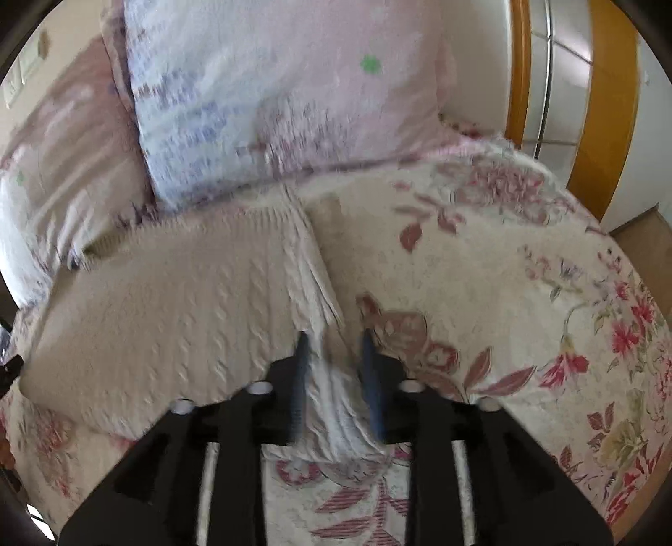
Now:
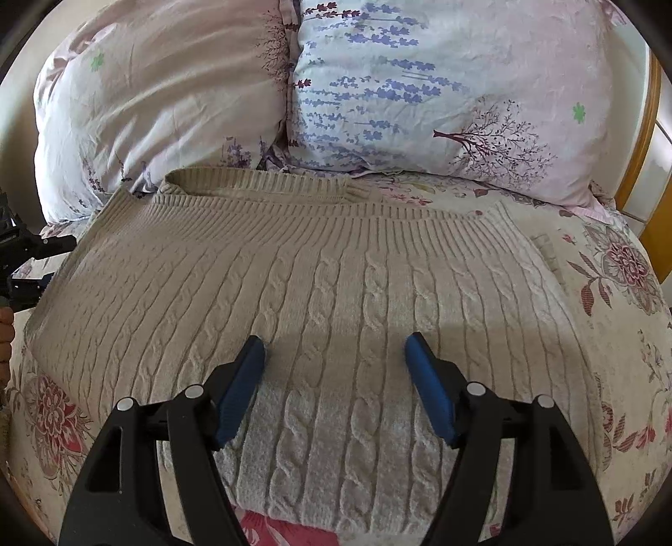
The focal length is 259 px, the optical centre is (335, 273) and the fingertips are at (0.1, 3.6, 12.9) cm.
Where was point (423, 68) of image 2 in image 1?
[208, 107]
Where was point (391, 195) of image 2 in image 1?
[220, 213]
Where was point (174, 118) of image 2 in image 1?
[76, 207]
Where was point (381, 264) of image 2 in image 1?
[193, 275]
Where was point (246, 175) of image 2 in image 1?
[128, 233]
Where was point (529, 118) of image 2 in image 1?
[312, 97]
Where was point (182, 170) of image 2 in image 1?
[91, 242]
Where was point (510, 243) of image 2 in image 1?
[280, 222]
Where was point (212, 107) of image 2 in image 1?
[96, 193]
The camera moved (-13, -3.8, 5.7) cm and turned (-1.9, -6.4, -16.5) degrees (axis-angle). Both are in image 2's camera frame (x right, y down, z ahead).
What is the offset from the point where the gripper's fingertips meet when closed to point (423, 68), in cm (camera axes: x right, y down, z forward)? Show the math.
Match in image 1: (208, 107)
Lens distortion: too large to triangulate
Estimated depth ≈ 15.9 cm
Right of the camera ≈ 7.5 cm
Down from the camera ≈ -17.4 cm
Offset = (right, down, depth) − fingertips = (7.5, -17.4, 15.9) − (0.1, 3.6, 12.9) = (7.4, -21.0, 3.0) cm
If I closed now, would that point be between the fingertips? no
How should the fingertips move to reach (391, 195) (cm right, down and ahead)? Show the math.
Match in image 1: (220, 213)
Lens distortion: too large to triangulate
Estimated depth ≈ 22.8 cm
Right of the camera ≈ 5.2 cm
Down from the camera ≈ -7.1 cm
Offset = (right, down, depth) − fingertips = (5.2, -7.1, 22.8) − (0.1, 3.6, 12.9) = (5.1, -10.7, 9.9) cm
If I closed now, would that point be between the fingertips? no
